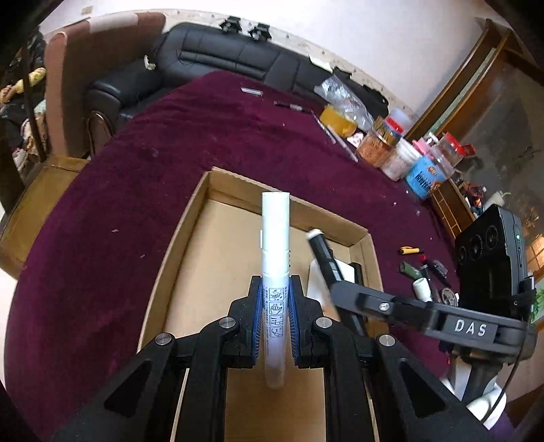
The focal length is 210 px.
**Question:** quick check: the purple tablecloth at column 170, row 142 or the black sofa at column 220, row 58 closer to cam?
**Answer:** purple tablecloth

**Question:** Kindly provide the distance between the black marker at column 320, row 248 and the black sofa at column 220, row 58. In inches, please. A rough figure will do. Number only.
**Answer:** 54

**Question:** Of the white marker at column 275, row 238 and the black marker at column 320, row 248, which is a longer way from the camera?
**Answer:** black marker

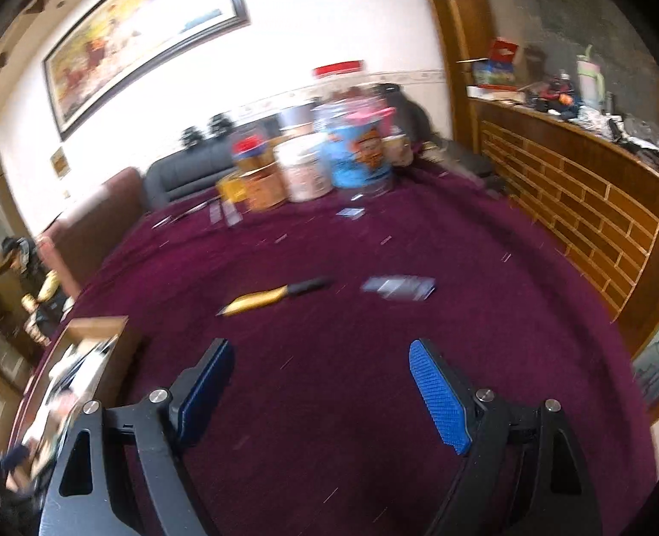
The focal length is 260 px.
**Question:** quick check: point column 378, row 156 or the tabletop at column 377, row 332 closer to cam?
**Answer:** tabletop at column 377, row 332

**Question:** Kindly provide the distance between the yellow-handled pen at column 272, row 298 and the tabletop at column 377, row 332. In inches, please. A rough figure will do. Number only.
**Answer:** 5

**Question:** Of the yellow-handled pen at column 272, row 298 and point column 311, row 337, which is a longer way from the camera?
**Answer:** yellow-handled pen at column 272, row 298

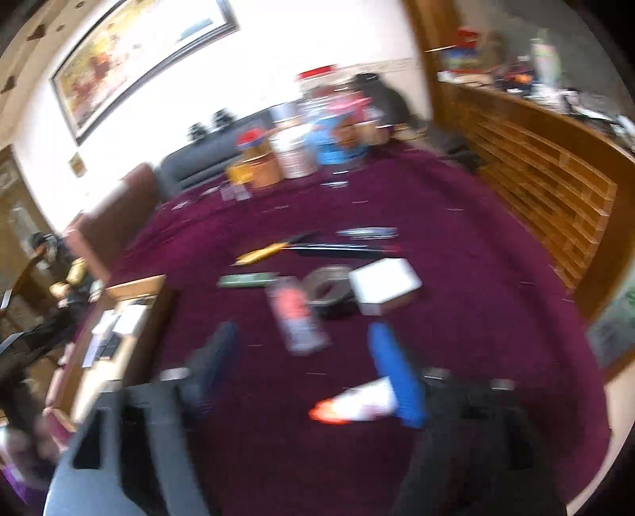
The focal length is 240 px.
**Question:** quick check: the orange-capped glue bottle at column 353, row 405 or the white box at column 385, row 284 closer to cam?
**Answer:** orange-capped glue bottle

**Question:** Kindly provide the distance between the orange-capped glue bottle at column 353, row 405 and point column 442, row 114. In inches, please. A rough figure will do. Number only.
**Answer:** 65

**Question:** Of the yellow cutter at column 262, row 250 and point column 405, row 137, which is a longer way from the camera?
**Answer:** point column 405, row 137

